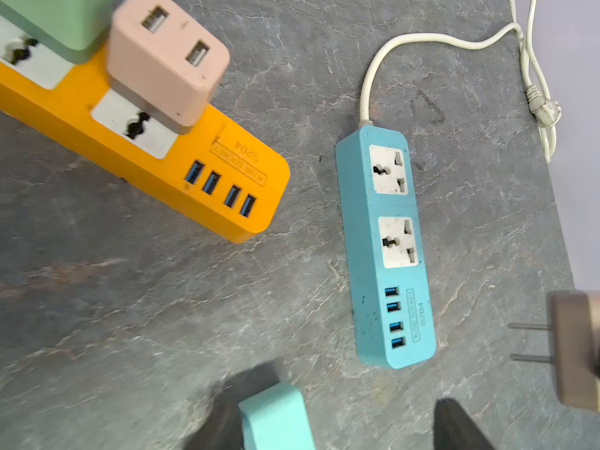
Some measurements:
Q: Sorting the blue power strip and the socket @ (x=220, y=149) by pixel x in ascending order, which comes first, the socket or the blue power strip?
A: the socket
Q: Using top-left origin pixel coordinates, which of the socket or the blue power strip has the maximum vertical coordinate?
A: the blue power strip
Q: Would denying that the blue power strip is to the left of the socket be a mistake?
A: no
